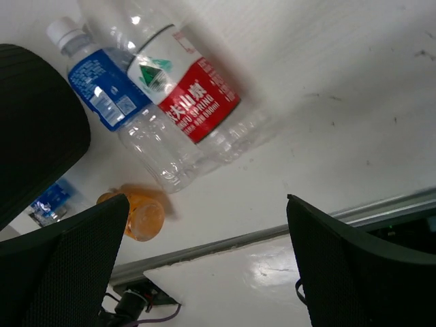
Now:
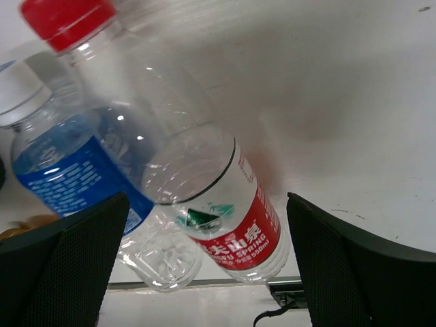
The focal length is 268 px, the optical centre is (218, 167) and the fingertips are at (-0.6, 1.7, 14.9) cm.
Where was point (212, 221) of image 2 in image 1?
[158, 75]
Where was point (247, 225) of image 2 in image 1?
[189, 82]
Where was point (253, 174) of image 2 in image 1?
[193, 49]
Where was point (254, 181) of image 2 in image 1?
[195, 54]
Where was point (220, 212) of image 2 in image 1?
[160, 65]
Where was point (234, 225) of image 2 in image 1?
[176, 79]
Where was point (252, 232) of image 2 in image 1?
[196, 90]
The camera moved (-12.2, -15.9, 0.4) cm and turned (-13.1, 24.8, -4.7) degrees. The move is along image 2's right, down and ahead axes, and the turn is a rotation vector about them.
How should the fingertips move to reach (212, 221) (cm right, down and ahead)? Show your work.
Match in image 1: (158, 75)
Lens distortion: small
Corrected for the turn = (158, 75) rotated by (13.1, -24.8, 4.7) degrees = (7, -48)
Disparity in y = -48 - 221 = -269 px
Pixels from centre = -48 - 167 = -215 px
Depth = (focal length * move down - pixels from centre * move ahead) / disparity = (268 * (-15.9) - (-215) * 0.4) / (-269) = (-4261.2 - (-86)) / (-269) = -4175.2 / (-269) = 15.5 cm
Right of the camera = (x - centre x) * depth / focal length = (212 - 218) * 15.5 / 268 = -0.3 cm
Down from the camera = (y - centre y) * depth / focal length = (221 - 167) * 15.5 / 268 = 3.1 cm
From the fingertips = (right, down, depth) - fingertips = (-0.3, 3.1, 15.5) - (-0.6, 1.7, 14.9) = (0.3, 1.4, 0.6) cm
Would closing now pinch that exact spot? maybe
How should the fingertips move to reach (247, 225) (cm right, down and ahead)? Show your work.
Match in image 1: (189, 82)
Lens distortion: small
Corrected for the turn = (189, 82) rotated by (13.1, -24.8, 4.7) degrees = (57, -23)
Disparity in y = -23 - 225 = -248 px
Pixels from centre = -23 - 167 = -190 px
Depth = (focal length * move down - pixels from centre * move ahead) / disparity = (268 * (-15.9) - (-190) * 0.4) / (-248) = (-4261.2 - (-76)) / (-248) = -4185.2 / (-248) = 16.9 cm
Right of the camera = (x - centre x) * depth / focal length = (247 - 218) * 16.9 / 268 = 1.8 cm
Down from the camera = (y - centre y) * depth / focal length = (225 - 167) * 16.9 / 268 = 3.7 cm
From the fingertips = (right, down, depth) - fingertips = (1.8, 3.7, 16.9) - (-0.6, 1.7, 14.9) = (2.4, 2.0, 2.0) cm
Would closing now pinch that exact spot? no
